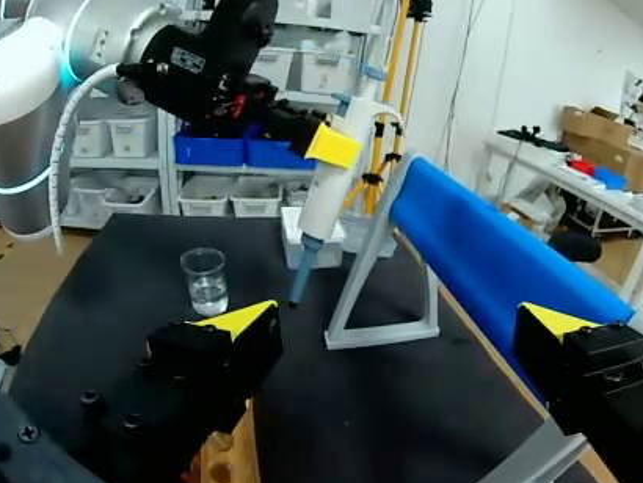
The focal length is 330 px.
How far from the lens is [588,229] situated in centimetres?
231.8

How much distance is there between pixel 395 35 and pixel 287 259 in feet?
4.748

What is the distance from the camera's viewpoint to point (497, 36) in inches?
80.35

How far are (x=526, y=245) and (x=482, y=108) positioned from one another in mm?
2722

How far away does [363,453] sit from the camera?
29.9 centimetres

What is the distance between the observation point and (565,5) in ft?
6.115

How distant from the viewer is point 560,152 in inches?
65.62

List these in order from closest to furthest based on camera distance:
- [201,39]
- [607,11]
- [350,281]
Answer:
[201,39] → [350,281] → [607,11]

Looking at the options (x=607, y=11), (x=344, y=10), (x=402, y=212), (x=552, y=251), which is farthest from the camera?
(x=607, y=11)

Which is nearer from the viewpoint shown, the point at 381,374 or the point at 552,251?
the point at 552,251

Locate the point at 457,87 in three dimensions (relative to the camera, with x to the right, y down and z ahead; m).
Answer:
(1.028, -1.204, 2.218)

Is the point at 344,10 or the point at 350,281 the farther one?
the point at 344,10

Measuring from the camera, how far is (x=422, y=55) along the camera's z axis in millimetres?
2077

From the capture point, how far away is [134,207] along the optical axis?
5.543 feet

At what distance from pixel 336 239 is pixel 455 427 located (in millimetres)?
370

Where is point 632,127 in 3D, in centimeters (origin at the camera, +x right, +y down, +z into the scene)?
(355.6, -121.8, 238.4)

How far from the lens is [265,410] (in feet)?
1.142

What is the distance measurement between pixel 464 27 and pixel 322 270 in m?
2.426

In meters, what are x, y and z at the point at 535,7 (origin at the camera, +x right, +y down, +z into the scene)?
(1.785, -2.046, 1.892)

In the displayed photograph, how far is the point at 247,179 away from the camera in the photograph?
7.213ft

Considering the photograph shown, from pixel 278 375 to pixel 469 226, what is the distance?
30.0 centimetres

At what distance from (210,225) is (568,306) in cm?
70.4

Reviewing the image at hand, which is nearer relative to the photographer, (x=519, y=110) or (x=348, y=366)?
(x=348, y=366)
